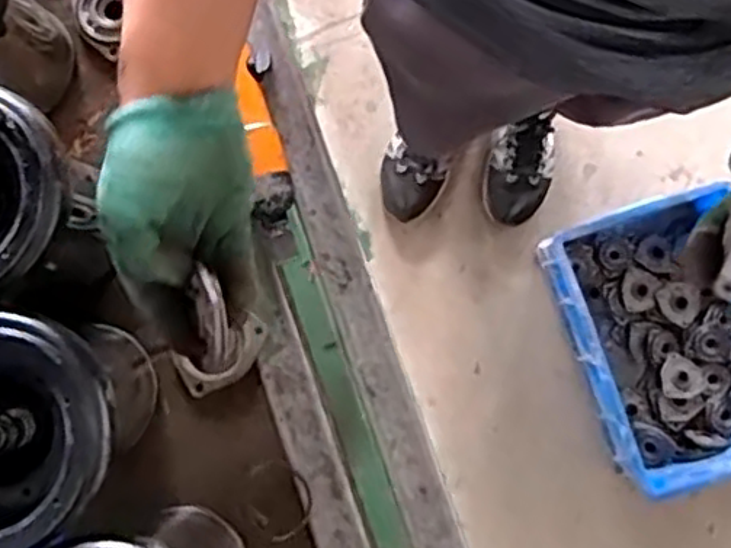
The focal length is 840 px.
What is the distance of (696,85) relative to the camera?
0.49 metres

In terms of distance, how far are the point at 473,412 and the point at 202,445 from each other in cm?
80.8

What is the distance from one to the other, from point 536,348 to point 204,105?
100.7cm

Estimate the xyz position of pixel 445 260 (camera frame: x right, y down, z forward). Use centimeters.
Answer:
(13.0, -2.7, 138.7)

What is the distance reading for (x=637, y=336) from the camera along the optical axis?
4.458 ft

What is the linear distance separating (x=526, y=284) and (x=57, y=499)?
3.454ft

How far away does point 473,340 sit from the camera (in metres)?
1.38

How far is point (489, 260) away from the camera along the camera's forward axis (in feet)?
4.57

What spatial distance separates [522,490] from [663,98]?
0.95 metres

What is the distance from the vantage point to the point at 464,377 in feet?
4.51

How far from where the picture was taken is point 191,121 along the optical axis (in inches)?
18.19

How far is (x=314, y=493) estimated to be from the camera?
610 millimetres

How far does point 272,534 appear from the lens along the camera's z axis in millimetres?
595

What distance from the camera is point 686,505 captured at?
1382mm

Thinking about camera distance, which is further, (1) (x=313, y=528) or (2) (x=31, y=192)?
(1) (x=313, y=528)

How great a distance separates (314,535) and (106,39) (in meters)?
0.38

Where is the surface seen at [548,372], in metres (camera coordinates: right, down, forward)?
(0.290, 0.149, 1.379)

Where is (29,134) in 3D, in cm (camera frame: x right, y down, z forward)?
(-17.7, -7.4, 43.4)

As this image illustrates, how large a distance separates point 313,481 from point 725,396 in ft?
3.08
